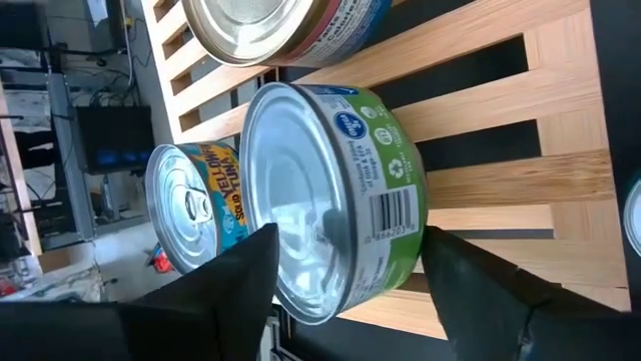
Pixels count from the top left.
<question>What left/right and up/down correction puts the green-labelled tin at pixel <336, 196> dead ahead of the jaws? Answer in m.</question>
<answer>0.006 left, then 0.020 up</answer>
